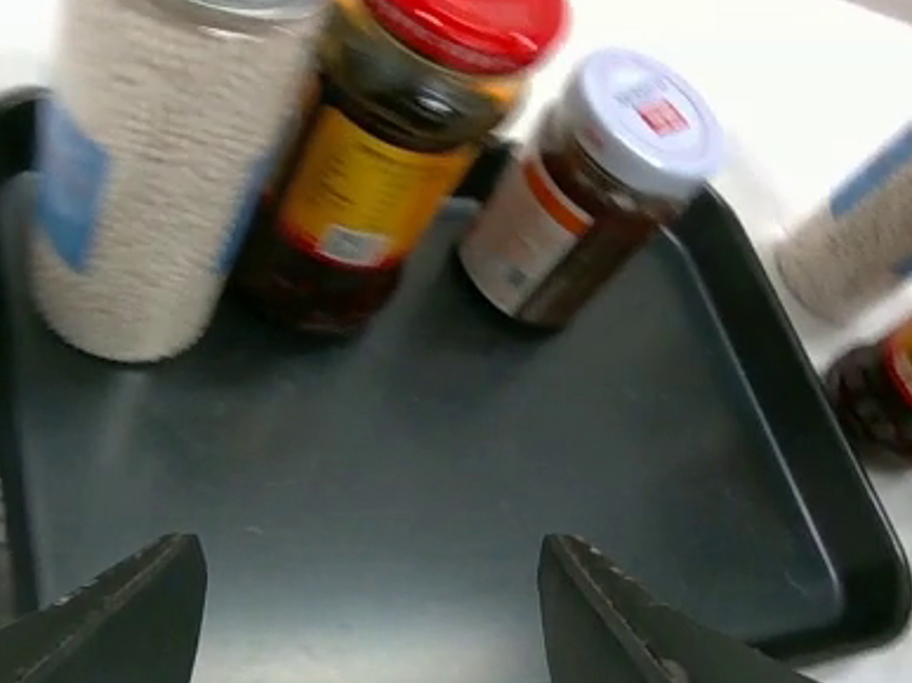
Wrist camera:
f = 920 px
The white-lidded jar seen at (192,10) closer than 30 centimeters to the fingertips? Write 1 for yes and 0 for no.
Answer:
1
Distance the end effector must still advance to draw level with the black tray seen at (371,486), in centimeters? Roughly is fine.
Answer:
It's 11 centimeters.
